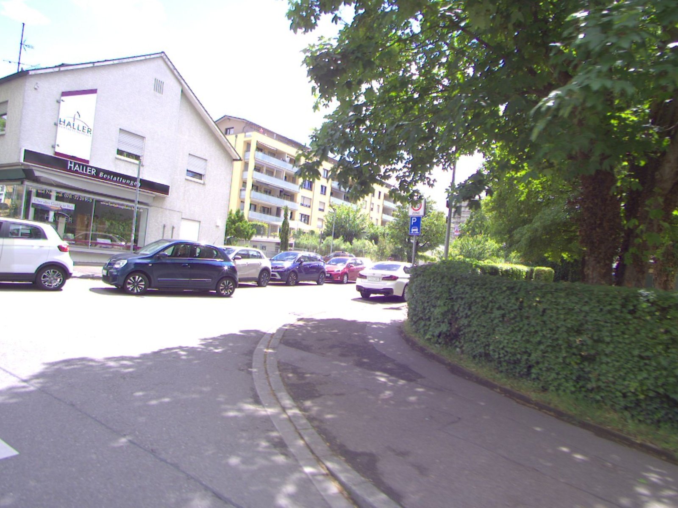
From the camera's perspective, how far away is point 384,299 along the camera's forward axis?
16.6m

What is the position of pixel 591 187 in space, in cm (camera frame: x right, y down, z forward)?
(430, -109, 714)

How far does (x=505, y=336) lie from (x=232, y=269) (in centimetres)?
900

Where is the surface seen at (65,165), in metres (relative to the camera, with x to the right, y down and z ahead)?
(-10.52, -3.28, 16.20)

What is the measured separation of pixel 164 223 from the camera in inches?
805

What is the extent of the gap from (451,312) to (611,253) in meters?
3.03

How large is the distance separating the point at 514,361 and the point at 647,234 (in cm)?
304

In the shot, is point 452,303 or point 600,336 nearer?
point 600,336

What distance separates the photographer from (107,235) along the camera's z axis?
62.6 feet

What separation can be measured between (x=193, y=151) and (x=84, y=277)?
9790 mm

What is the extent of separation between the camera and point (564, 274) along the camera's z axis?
85.8 ft

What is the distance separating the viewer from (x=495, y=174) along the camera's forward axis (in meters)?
5.11

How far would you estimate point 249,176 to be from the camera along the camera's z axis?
59.1 metres

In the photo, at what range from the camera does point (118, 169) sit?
18.1 metres

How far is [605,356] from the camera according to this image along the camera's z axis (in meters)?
4.37

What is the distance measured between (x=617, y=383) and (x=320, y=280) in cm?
1719

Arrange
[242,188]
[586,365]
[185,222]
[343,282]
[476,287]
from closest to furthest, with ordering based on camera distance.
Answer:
1. [586,365]
2. [476,287]
3. [185,222]
4. [343,282]
5. [242,188]

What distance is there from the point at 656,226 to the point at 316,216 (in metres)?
64.8

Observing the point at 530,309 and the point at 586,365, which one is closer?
the point at 586,365

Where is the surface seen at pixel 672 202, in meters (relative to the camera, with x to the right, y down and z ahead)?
(5.61, -0.83, 7.04)

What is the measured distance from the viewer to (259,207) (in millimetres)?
63464

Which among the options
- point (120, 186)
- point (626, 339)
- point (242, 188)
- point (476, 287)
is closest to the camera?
point (626, 339)

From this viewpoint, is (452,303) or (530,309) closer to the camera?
(530,309)
